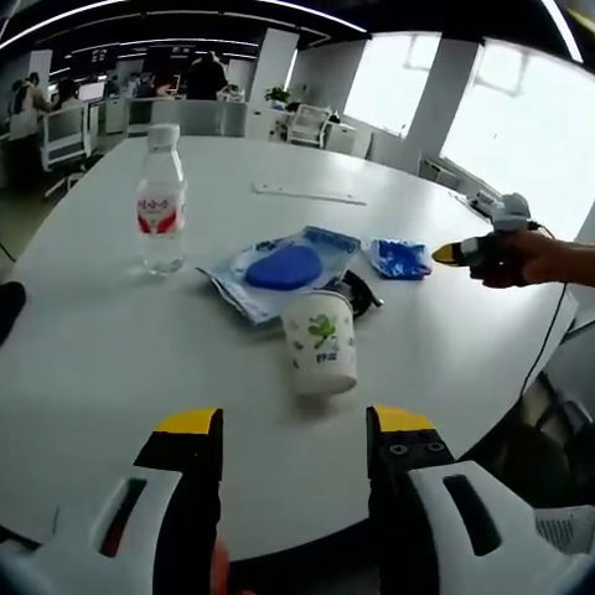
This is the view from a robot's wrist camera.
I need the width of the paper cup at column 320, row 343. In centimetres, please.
5.7 cm
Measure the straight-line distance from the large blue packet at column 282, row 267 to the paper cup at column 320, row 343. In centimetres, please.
14.3 cm
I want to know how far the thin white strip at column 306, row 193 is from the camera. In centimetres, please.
57.7 cm
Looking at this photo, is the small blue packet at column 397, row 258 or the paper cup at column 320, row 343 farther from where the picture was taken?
The small blue packet
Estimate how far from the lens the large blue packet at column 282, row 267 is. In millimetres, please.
322 mm
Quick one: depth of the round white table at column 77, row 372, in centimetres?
17.1 cm
